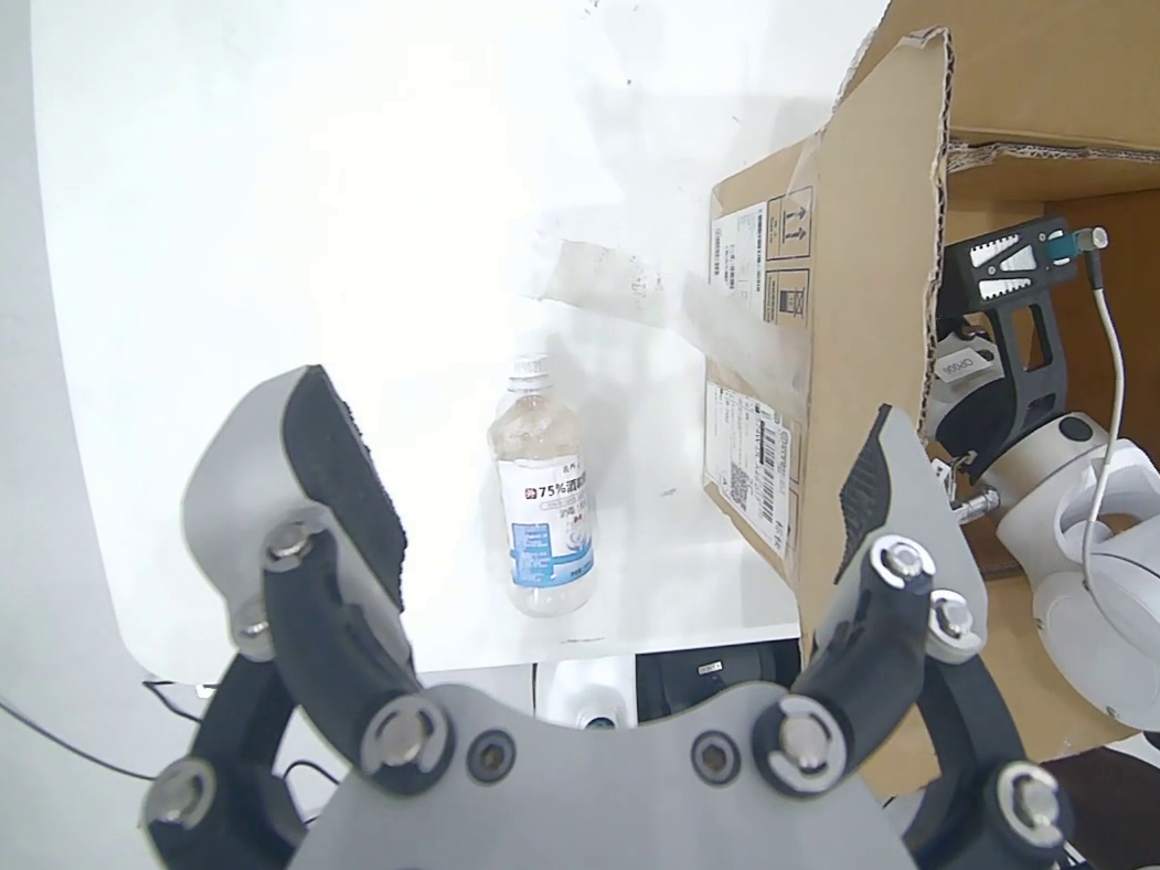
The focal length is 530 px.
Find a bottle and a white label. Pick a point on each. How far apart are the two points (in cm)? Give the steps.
Bottle: pixel (532, 438), depth: about 35.1 cm
White label: pixel (542, 495), depth: about 35.1 cm
Gap in the image plane: about 3.8 cm
Depth gap = 35.1 - 35.1 = 0.0 cm
Distance = sqrt(gap in the image plane^2 + depth gap^2) = sqrt(3.8^2 + 0.0^2) = 3.8 cm
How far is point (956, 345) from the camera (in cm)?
33.8
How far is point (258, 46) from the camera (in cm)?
32.6
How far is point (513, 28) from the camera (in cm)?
34.7
